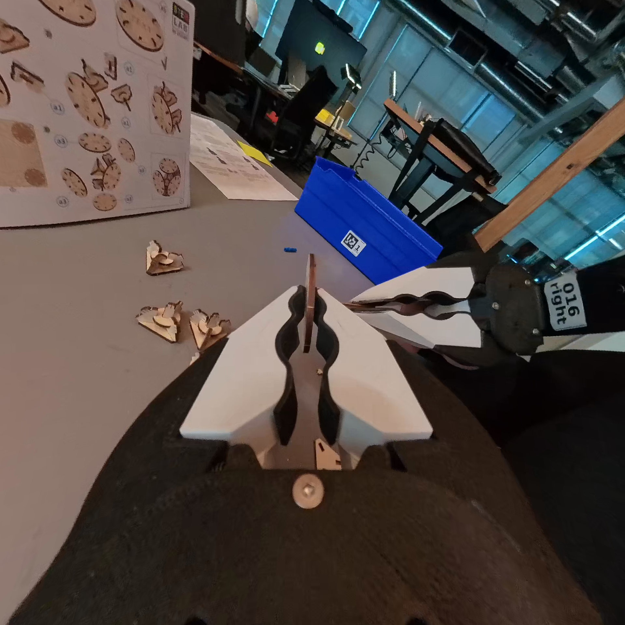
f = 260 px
The camera depth at the spot at (583, 341) is 2492 millimeters.
The spot at (228, 402) and the spot at (235, 339) are 27 millimeters apart.
The spot at (228, 402) has a depth from the camera of 72 millimeters.
The camera sees the spot at (218, 398) at a depth of 72 millimeters.
